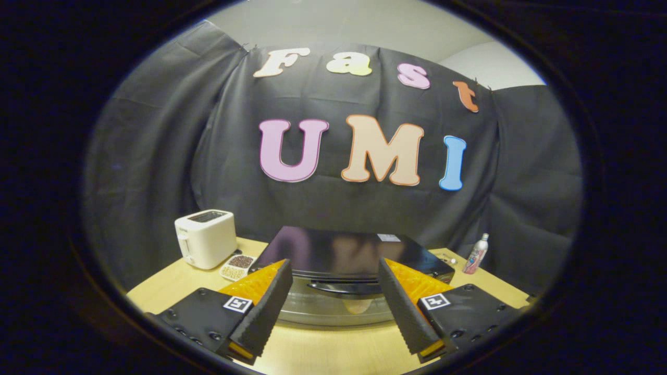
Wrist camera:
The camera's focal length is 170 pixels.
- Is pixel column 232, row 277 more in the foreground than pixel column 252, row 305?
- No.
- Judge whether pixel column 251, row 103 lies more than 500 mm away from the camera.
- Yes.
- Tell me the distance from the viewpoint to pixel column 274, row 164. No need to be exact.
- It's about 671 mm away.
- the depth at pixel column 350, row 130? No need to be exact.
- Roughly 658 mm.
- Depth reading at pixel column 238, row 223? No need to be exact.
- That's 702 mm.
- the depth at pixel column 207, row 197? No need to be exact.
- About 677 mm.
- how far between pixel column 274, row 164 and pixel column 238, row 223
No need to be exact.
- 364 mm
